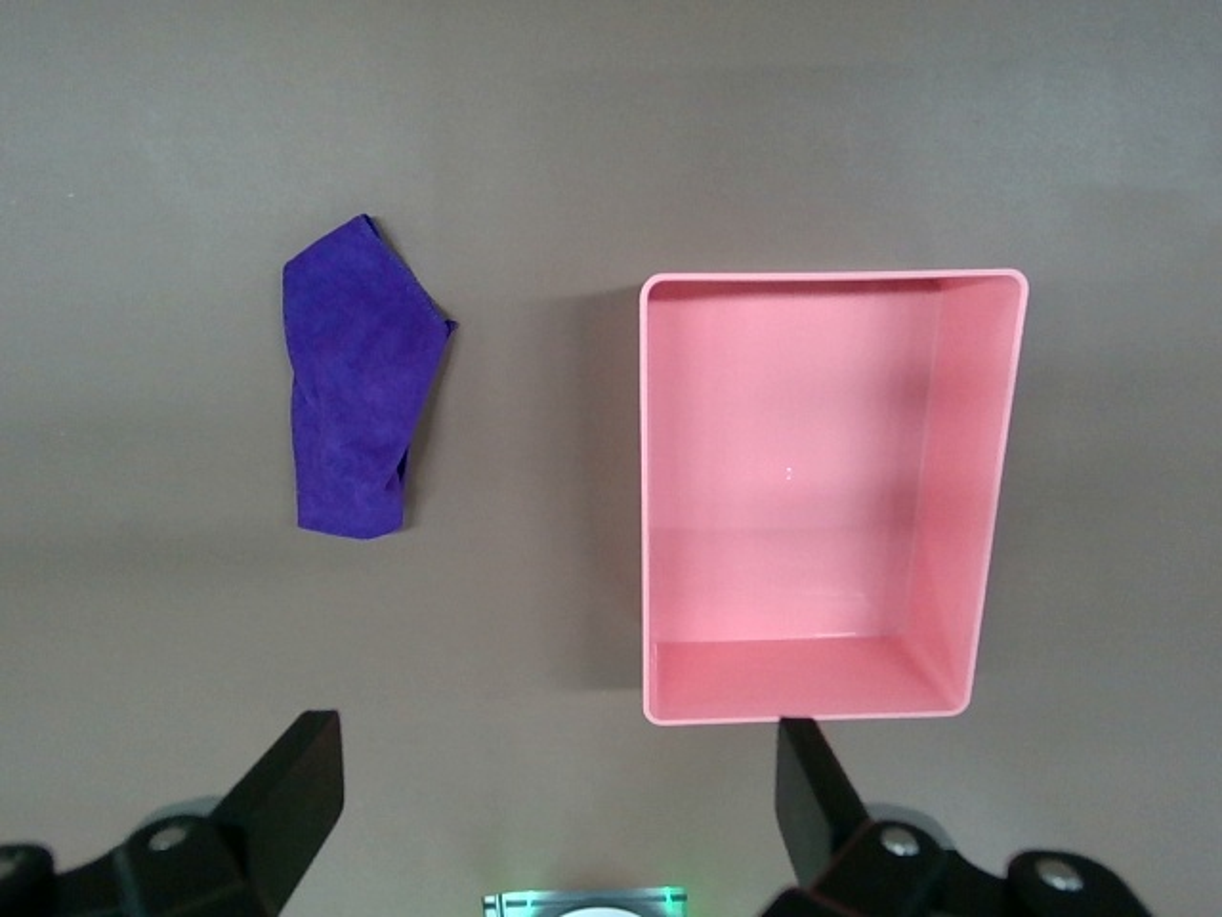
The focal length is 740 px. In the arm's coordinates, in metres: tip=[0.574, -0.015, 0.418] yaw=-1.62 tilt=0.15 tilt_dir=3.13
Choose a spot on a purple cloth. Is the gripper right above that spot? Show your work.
Purple cloth: pixel (367, 335)
Spot straight below the gripper: (592, 397)
Gap right in the picture: about -0.162 m
Gap up in the picture: about 0.051 m
Picture right, in the arm's axes = (cos(yaw), sin(yaw)) = (cos(-1.62), sin(-1.62)) = (-0.049, -0.999)
Picture up, in the arm's axes = (-sin(yaw), cos(yaw)) = (0.999, -0.049)
Move = gap right * picture right + gap up * picture up = -0.162 * (-0.049, -0.999) + 0.051 * (0.999, -0.049) = (0.059, 0.159) m
New position = tip + move = (0.574, -0.015) + (0.059, 0.159) = (0.633, 0.144) m
Length of the move = sqrt(0.059^2 + 0.159^2) = 0.170 m
Lined up (within 0.02 m)? 0.170 >= 0.02, so no
